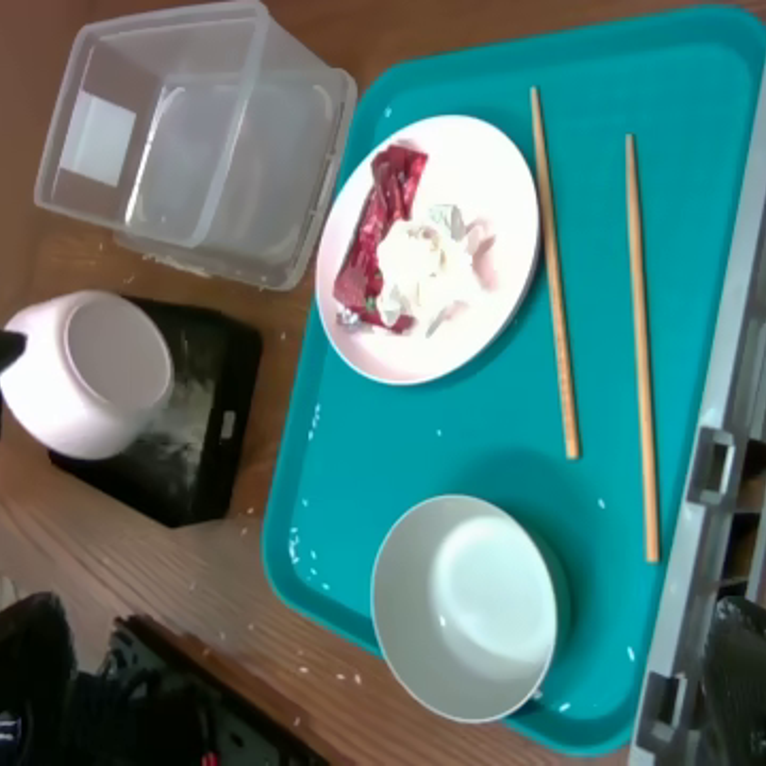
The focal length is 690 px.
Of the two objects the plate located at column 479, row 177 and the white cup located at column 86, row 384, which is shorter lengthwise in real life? the white cup
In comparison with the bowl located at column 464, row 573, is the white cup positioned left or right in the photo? left
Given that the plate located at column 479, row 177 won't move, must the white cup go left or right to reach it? right
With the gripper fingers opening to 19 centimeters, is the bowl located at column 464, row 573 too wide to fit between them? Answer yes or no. no
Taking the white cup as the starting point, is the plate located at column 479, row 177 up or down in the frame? up
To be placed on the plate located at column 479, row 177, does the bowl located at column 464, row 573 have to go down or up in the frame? up
